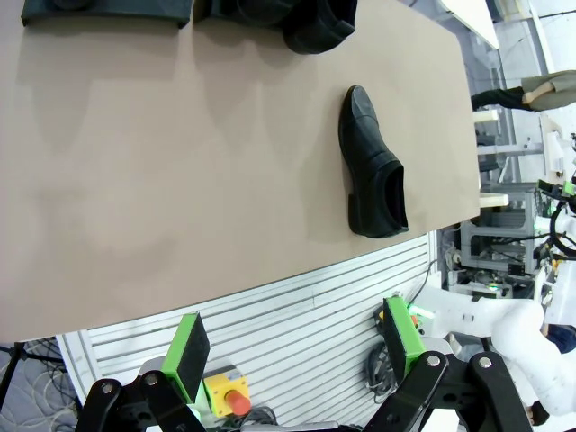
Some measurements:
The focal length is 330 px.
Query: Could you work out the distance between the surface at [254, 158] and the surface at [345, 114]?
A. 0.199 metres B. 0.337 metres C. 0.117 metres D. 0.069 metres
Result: A.
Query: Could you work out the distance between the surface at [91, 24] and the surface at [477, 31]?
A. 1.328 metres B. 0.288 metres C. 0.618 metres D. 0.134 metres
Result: A.
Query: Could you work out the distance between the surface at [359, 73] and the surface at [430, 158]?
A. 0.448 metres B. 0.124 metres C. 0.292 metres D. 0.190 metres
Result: C.
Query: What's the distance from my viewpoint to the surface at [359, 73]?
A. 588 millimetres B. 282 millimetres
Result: A.
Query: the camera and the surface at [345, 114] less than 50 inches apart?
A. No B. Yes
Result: B.
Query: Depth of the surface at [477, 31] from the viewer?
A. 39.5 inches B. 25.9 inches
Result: A.
